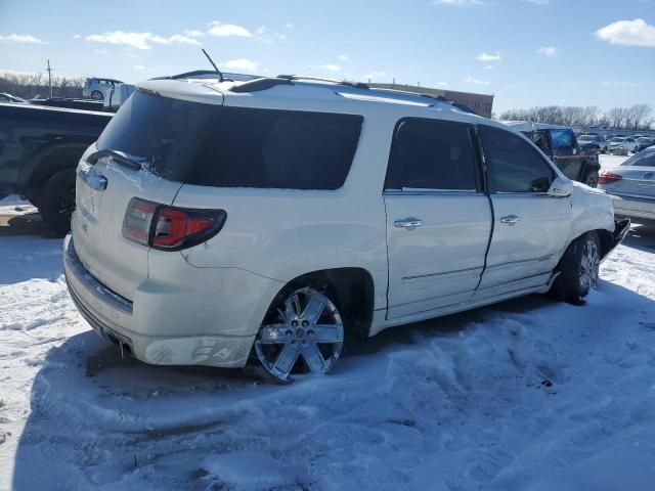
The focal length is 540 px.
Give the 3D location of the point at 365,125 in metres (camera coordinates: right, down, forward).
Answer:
(0.25, -0.77, 3.48)

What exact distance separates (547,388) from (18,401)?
329cm

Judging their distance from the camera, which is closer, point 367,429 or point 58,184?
point 367,429

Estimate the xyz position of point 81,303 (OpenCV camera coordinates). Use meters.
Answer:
(-1.50, 0.35, 3.31)

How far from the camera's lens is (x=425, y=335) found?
440cm

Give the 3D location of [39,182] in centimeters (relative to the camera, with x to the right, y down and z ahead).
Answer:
(-335, -73, 632)

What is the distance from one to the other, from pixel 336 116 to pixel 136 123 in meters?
1.23

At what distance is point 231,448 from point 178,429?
0.34 metres

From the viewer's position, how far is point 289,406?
125 inches

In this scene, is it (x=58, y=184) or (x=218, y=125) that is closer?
(x=218, y=125)

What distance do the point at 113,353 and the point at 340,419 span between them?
1661 millimetres

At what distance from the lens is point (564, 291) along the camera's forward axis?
5.34m

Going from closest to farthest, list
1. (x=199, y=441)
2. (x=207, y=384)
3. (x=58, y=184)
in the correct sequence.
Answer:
(x=199, y=441), (x=207, y=384), (x=58, y=184)

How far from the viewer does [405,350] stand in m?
4.02

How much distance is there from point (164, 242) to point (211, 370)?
1134mm

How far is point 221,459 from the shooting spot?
2695 mm

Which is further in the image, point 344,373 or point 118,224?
point 344,373

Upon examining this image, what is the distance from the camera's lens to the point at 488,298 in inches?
179

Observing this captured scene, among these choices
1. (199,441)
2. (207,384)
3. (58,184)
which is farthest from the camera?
(58,184)

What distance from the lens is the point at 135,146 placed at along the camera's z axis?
3.20 m

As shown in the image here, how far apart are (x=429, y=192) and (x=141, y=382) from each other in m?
2.27

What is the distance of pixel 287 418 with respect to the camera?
3078mm

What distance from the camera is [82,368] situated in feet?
11.3
